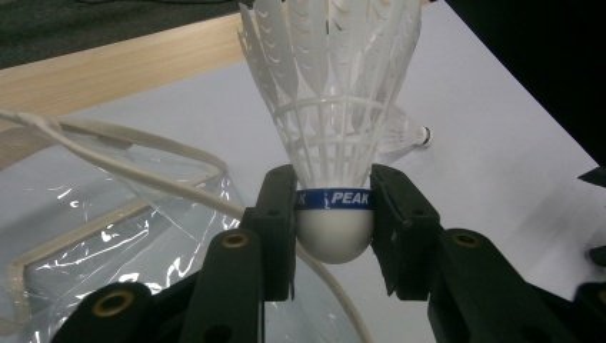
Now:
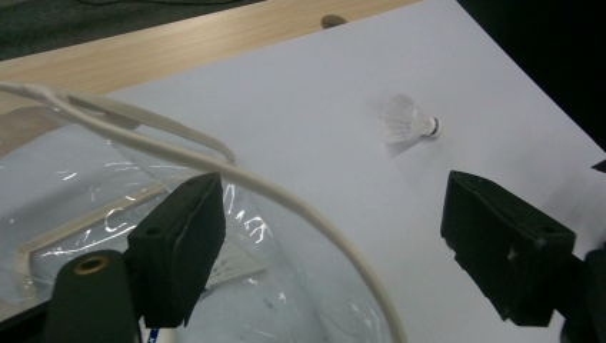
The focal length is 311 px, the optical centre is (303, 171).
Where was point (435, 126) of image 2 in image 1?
[426, 136]
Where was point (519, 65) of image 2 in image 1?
[512, 72]
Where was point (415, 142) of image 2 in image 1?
[407, 151]
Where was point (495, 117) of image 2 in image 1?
[486, 126]
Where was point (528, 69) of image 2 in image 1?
[520, 76]
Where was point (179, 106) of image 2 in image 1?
[172, 117]
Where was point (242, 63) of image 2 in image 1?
[235, 73]
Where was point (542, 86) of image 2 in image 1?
[534, 93]
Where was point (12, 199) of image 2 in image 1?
[6, 212]
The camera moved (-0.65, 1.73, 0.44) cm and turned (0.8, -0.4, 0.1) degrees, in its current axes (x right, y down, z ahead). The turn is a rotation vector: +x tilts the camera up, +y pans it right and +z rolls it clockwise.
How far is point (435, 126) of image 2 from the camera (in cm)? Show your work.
In image 1: (426, 136)
Lens distortion: small
Corrected for the turn = (426, 136) rotated by (-0.8, 0.4, -0.1) degrees = (428, 140)
Parallax in y = 140 - 126 = 14 px
Pixels from centre = 140 - 171 = -31 px
Depth = (focal length * move down - pixels from centre * move ahead) / parallax = (311 * 1.73 - (-31) * 0.44) / 14 = (538.03 - (-13.64)) / 14 = 551.67 / 14 = 39.4 cm
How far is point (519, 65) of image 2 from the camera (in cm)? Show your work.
In image 1: (512, 72)
Lens distortion: small
Corrected for the turn = (512, 72) rotated by (-0.8, 0.4, -0.1) degrees = (514, 76)
Parallax in y = 76 - 65 = 11 px
Pixels from centre = 76 - 171 = -95 px
Depth = (focal length * move down - pixels from centre * move ahead) / parallax = (311 * 1.73 - (-95) * 0.44) / 11 = (538.03 - (-41.8)) / 11 = 579.83 / 11 = 52.7 cm
